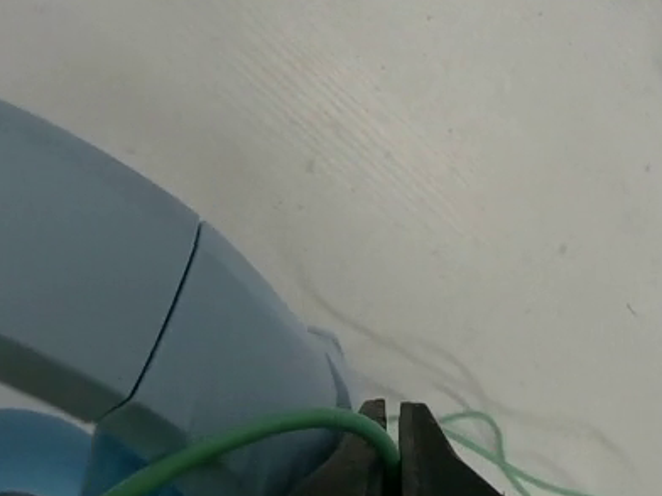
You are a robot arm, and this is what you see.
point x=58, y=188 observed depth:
0.10 meters
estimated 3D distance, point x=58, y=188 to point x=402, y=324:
0.26 meters
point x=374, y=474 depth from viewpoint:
0.10 meters
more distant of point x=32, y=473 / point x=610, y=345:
Point x=610, y=345
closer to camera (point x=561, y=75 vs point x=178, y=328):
Point x=178, y=328
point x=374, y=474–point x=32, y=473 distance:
0.16 meters
